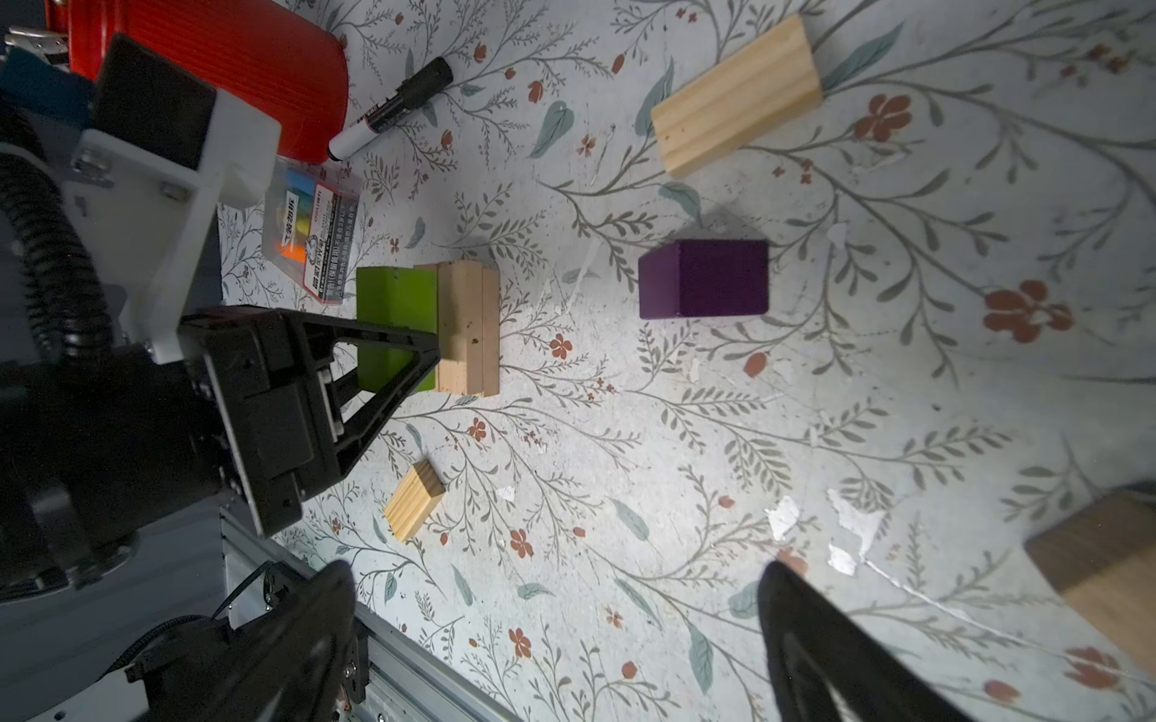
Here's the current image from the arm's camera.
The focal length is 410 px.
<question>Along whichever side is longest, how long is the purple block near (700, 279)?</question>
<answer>Around 5.5 cm.</answer>
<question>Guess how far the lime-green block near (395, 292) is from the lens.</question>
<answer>Around 20.8 cm.</answer>
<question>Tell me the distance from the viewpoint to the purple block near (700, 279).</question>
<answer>Around 16.4 cm.</answer>
